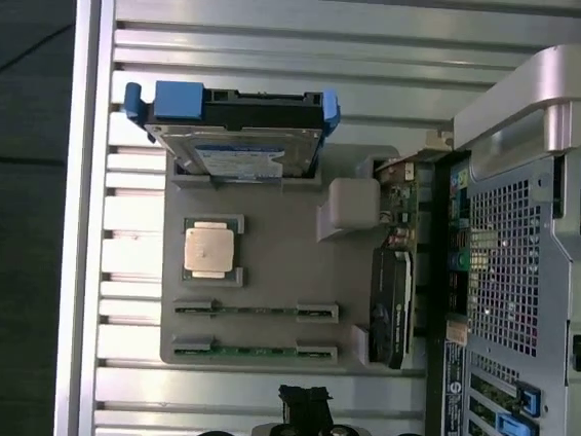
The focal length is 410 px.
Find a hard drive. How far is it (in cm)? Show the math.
Position in the image: (225, 134)
Edge pixels: (142, 127), (325, 138)
Apparent size = √((325 - 142)² + (138 - 127)²) = 183 px
Real size ≈ 10.6 cm
Depth = focal length · real size / apparent size = 410 · 10.6 / 183 = 23.7 cm
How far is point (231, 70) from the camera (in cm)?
38.6
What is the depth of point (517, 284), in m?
0.263
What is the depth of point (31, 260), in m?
1.196
